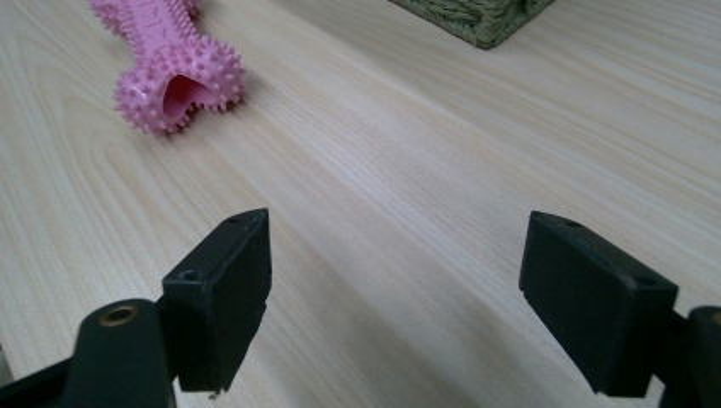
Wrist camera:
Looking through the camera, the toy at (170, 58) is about 16.4 cm away.
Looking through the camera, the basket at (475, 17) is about 17.6 cm away.
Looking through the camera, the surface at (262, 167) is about 16.4 cm away.
